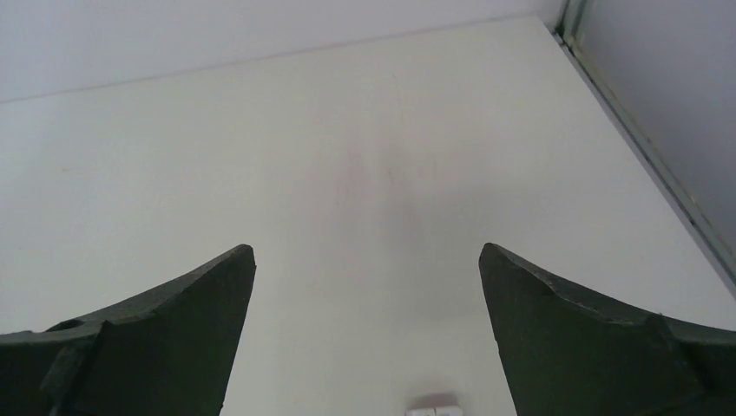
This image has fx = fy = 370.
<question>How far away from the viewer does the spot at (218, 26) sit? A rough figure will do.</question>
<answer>approximately 51 cm</answer>
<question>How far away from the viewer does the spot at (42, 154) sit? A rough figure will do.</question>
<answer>approximately 49 cm</answer>
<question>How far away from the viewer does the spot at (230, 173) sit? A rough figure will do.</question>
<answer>approximately 42 cm</answer>
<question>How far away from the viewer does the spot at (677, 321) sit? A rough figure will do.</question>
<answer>approximately 8 cm</answer>
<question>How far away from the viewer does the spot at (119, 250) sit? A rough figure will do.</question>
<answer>approximately 38 cm</answer>
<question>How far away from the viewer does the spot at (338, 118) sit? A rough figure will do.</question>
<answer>approximately 45 cm</answer>
